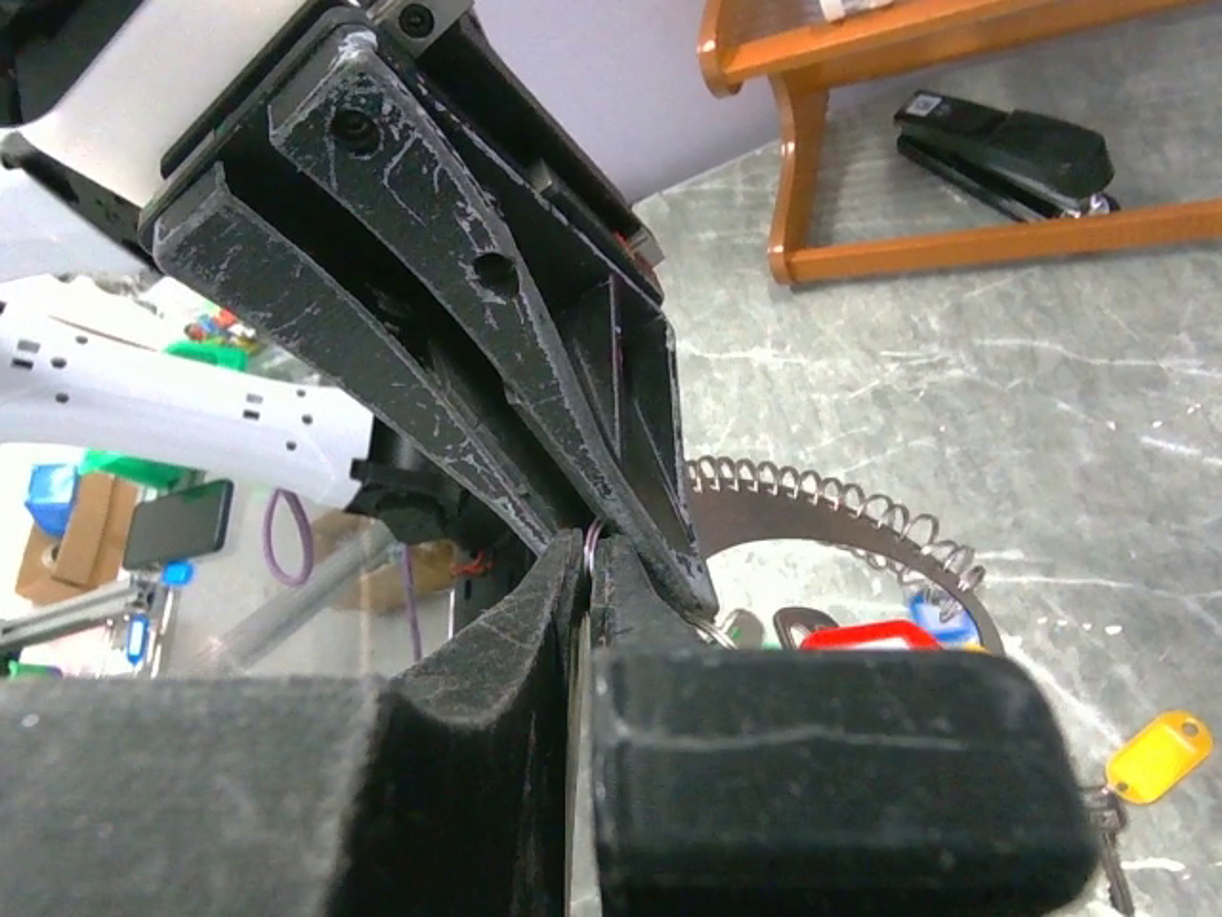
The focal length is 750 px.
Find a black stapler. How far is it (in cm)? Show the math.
Location: (1037, 167)
Edges: (997, 209), (1017, 109)
Size in the image = sqrt((1017 - 997)**2 + (209 - 109)**2) = 102 px
Physical size ~ 6.0 cm
Depth = focal length * physical size / size in the image = 750 * 6.0 / 102 = 44.1 cm
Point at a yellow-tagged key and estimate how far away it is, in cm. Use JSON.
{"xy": [1159, 755], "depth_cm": 33.7}
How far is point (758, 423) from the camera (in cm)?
50.5
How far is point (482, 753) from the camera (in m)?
0.046
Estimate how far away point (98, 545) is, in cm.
228.9
